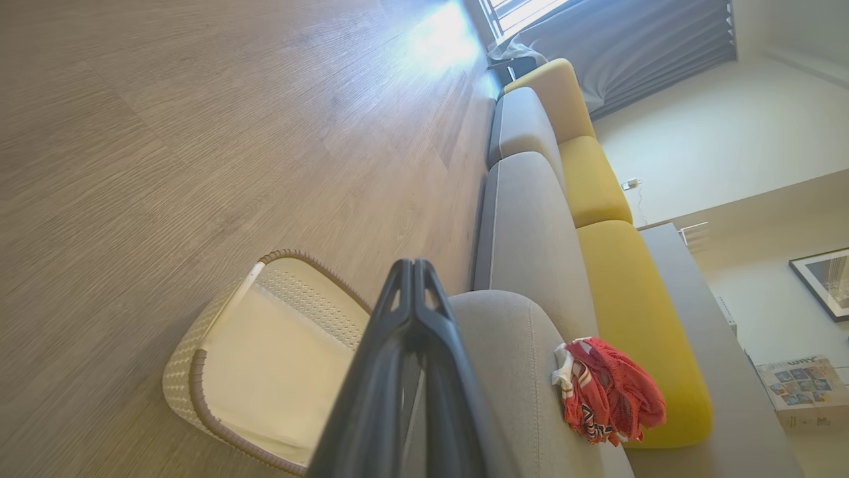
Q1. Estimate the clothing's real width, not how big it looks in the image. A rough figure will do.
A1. 15 centimeters

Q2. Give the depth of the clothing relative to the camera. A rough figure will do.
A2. 54 centimeters

